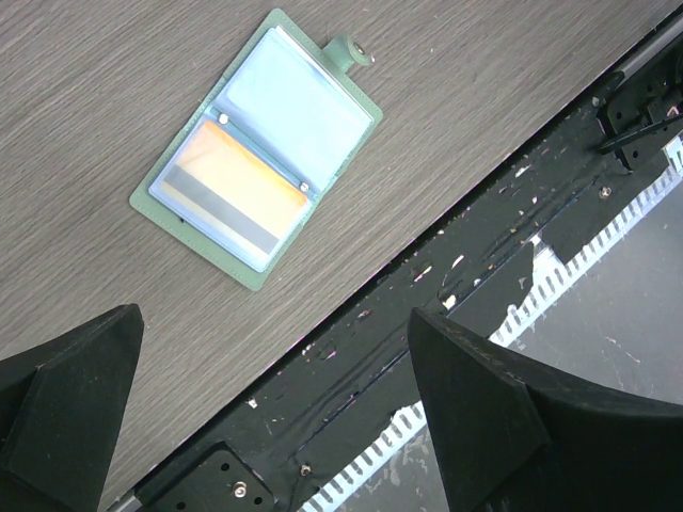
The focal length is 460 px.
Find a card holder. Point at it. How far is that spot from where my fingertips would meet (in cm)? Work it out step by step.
Where the fingertips would meet: pixel (271, 314), depth: about 14.9 cm
Card holder: pixel (239, 180), depth: about 30.4 cm
Ahead = object depth - fingertip depth = 30.4 - 14.9 = 15.5 cm
Right of the fingertips: about -2.4 cm
Down from the fingertips: about -6.9 cm
Straight-line distance = sqrt(ahead^2 + right^2 + down^2) = sqrt(15.5^2 + (-2.4)^2 + (-6.9)^2) = 17.1 cm
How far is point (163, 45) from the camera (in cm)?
28.5
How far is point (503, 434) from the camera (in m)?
0.086
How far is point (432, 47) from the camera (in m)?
0.340
